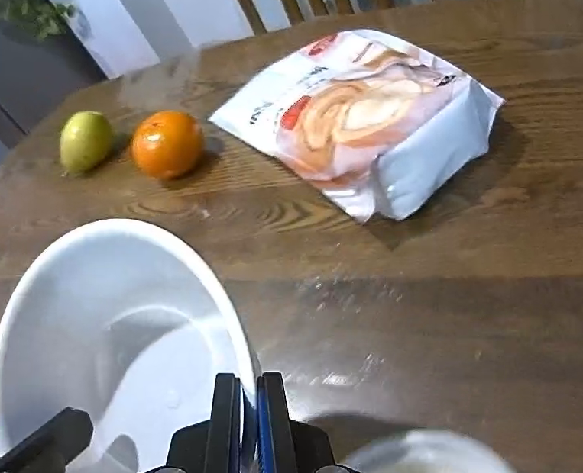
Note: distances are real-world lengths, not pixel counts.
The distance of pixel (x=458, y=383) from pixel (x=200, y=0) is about 1.415 metres.
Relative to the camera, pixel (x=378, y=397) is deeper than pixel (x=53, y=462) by 0.091 metres.
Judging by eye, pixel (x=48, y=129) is 0.593 metres from the camera.
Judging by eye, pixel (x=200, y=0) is 1.320 metres from the camera.
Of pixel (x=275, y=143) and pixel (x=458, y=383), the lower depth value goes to pixel (x=458, y=383).
